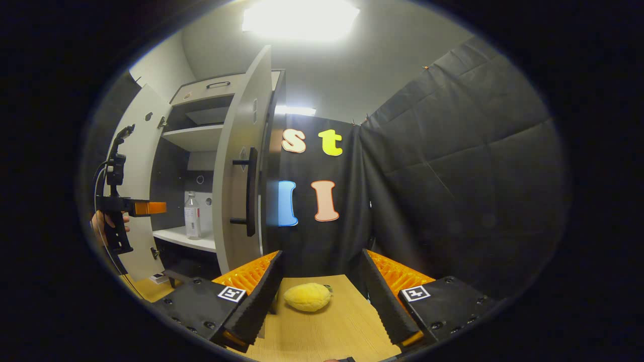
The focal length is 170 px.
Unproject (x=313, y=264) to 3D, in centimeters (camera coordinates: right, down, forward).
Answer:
(-6.1, 60.4, 94.4)

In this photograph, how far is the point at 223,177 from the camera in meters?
0.19

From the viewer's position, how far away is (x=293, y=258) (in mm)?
911

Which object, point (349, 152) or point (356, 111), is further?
point (356, 111)

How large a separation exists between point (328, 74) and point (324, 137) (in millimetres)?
1265

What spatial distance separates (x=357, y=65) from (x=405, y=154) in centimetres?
157.5

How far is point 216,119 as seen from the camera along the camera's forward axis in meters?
0.64

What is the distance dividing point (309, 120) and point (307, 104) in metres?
1.40

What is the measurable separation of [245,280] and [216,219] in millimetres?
135

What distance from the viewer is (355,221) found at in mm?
1052

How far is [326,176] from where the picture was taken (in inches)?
42.88

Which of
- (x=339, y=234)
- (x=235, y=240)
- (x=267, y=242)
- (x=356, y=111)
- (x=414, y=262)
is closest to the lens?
(x=235, y=240)

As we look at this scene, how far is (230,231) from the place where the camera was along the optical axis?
0.21m

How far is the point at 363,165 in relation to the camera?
3.862 ft

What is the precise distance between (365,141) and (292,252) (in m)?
1.06

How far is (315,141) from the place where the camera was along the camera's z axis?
3.749ft

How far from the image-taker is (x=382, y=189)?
3.201 ft

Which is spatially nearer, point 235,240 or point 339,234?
point 235,240

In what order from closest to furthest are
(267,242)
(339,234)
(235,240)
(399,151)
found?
(235,240)
(267,242)
(399,151)
(339,234)

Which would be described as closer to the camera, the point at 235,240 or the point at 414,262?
the point at 235,240

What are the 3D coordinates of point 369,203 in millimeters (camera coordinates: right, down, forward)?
(327, 155, 1080)

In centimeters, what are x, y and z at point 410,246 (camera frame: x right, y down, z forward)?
(47.9, 38.5, 71.5)

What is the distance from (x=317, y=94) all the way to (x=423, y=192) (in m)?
2.14
